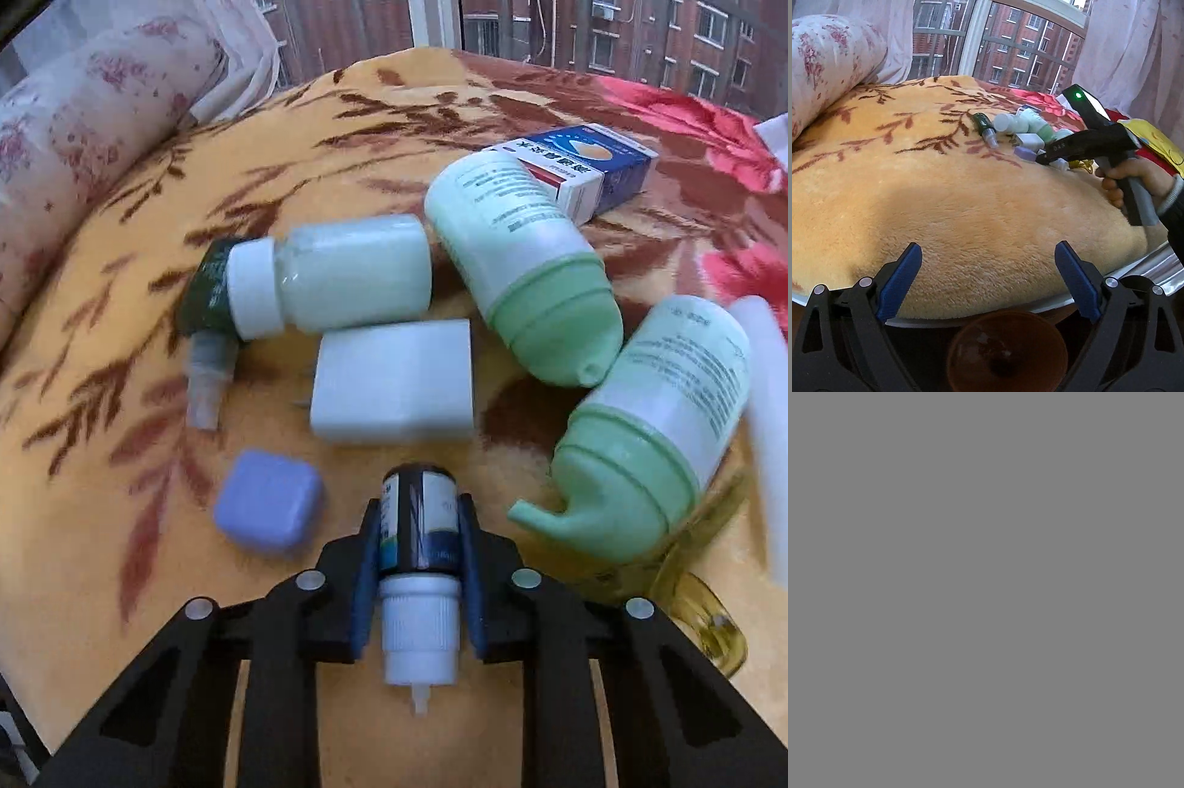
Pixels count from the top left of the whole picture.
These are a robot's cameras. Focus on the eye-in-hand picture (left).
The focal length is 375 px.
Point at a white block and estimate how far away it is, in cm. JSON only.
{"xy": [392, 381], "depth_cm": 11.4}
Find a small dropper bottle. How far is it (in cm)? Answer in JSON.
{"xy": [415, 545], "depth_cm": 9.3}
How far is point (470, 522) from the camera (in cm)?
10.0
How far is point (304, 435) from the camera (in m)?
0.127
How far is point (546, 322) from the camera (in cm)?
10.3
